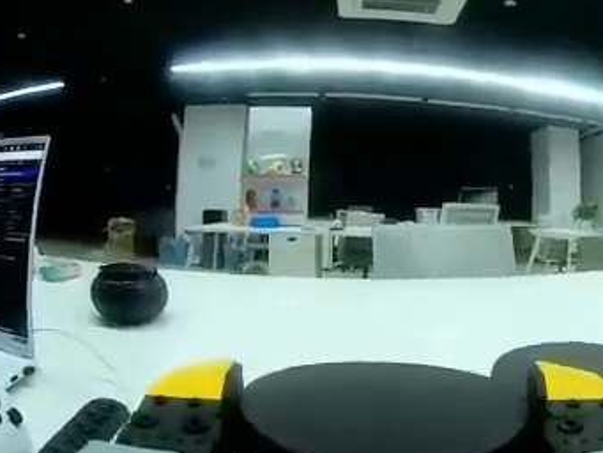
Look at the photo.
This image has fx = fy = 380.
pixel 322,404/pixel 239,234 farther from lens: pixel 239,234
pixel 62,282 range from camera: 0.77 m
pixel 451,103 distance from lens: 4.82 m
